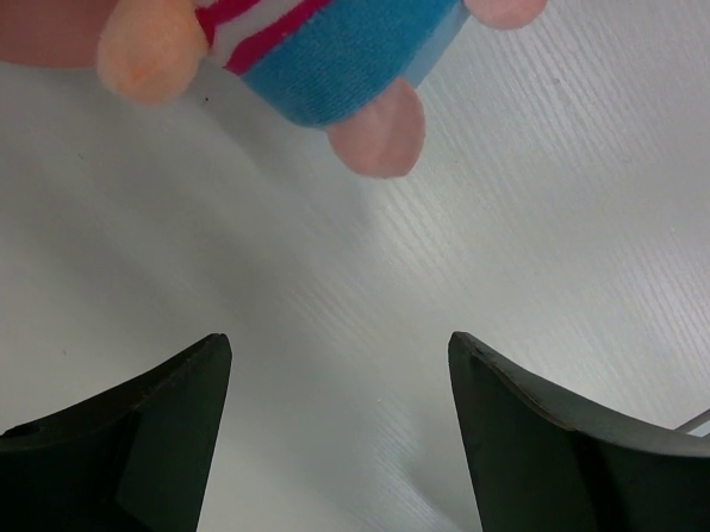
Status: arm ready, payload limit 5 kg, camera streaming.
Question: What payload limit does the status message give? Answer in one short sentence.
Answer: The payload limit is 5 kg.

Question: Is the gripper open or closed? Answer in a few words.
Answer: It is open.

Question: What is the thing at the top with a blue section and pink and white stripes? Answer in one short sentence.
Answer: It looks like a soft stuffed doll.

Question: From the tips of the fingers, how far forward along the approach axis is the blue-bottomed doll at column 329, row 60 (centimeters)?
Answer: 2.9 cm ahead.

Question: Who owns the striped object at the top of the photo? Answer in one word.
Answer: Unknown

